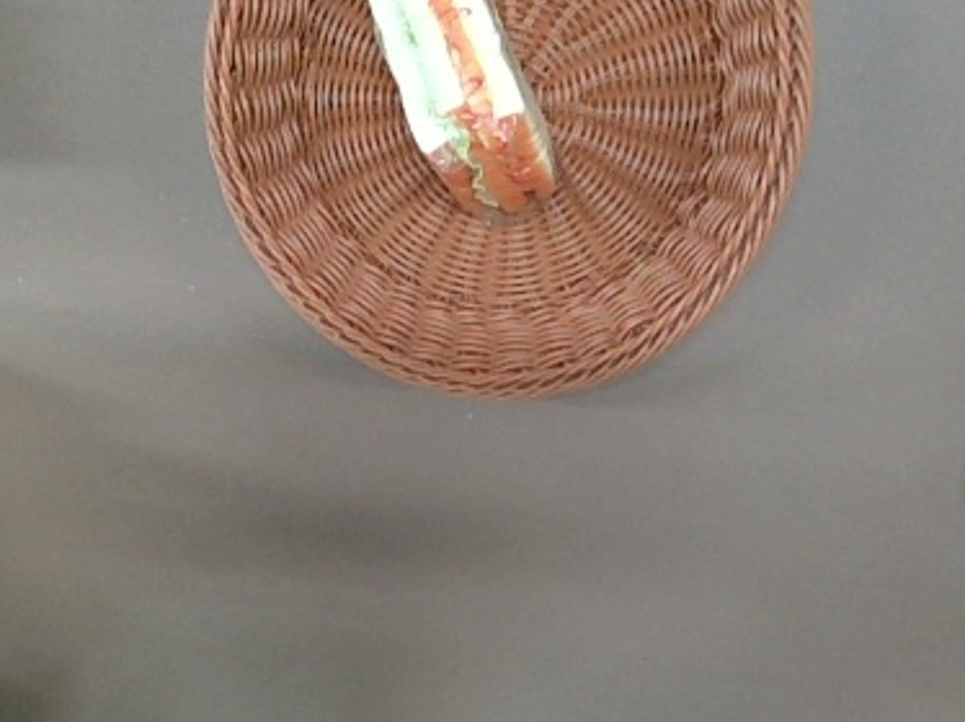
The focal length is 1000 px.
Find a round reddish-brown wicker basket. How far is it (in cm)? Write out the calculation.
Location: (643, 184)
Edge pixels: (210, 135), (808, 135)
Size in pixels = 808 - 210 = 598 px
Physical size ≈ 29.4 cm
Distance from the camera = focal length × physical size / size in pixels = 1000 × 29.4 / 598 = 49.2 cm
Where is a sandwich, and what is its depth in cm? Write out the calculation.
Location: (455, 52)
Edge pixels: (396, 83), (503, 36)
Size in pixels = √((503 - 396)² + (83 - 36)²) = 117 px
Physical size ≈ 5.4 cm
Distance from the camera = focal length × physical size / size in pixels = 1000 × 5.4 / 117 = 46.2 cm
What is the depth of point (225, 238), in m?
0.572
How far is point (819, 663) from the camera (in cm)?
64.2
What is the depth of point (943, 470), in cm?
58.7
